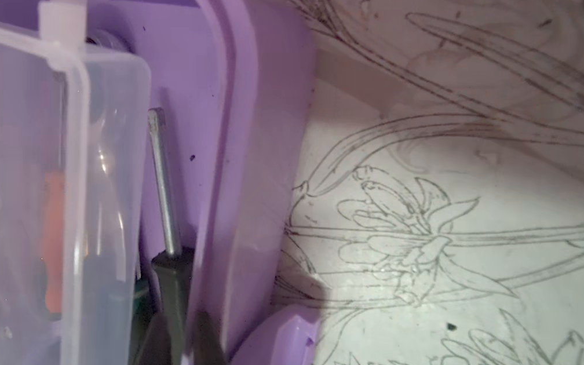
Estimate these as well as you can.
**Question:** Is the latch at (282, 358) in excess of 70 millimetres from the lens?
**Answer:** Yes

**Question:** Give me the range from the camera to point (355, 180).
**Answer:** 152 millimetres

**Question:** What is the Euclidean distance between point (355, 180) and the latch at (282, 358)?
**Answer:** 69 millimetres

